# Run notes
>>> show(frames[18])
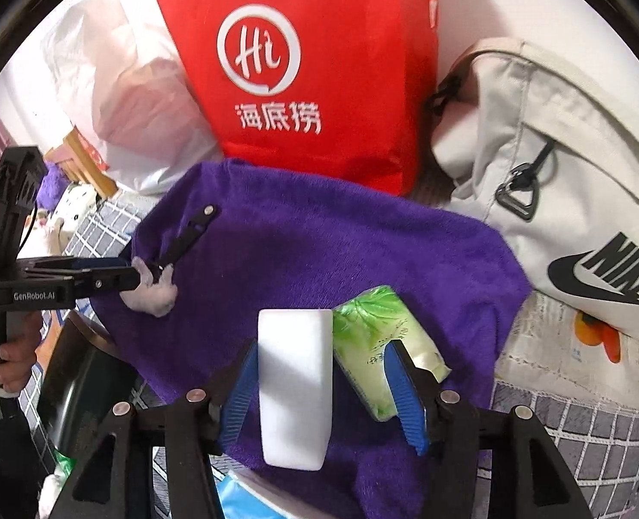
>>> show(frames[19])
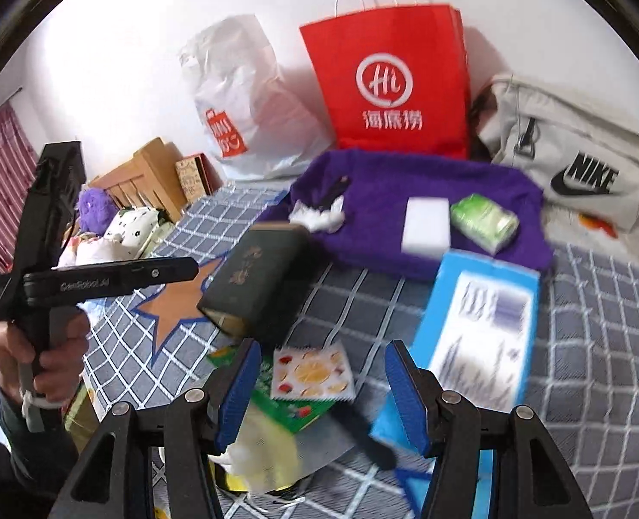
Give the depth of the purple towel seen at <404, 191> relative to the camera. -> 36.5 centimetres
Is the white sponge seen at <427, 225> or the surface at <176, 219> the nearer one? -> The white sponge seen at <427, 225>
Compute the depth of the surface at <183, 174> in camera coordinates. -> 85.0 centimetres
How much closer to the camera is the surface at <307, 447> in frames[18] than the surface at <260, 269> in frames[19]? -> 15.1 centimetres
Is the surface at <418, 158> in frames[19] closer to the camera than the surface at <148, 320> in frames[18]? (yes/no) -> No
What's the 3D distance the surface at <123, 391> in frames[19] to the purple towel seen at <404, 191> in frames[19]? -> 48.8 centimetres
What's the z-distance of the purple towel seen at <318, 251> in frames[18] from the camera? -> 22.3 centimetres
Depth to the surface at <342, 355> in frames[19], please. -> 22.1 centimetres
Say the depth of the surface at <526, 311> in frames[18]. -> 16.7 centimetres
